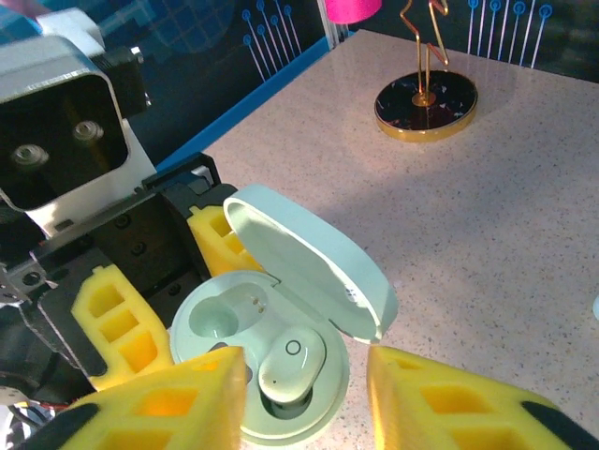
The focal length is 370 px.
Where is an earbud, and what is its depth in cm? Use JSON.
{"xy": [290, 369], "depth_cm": 9.6}
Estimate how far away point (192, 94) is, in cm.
71.3
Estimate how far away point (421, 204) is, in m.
0.48
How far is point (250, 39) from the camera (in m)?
0.73
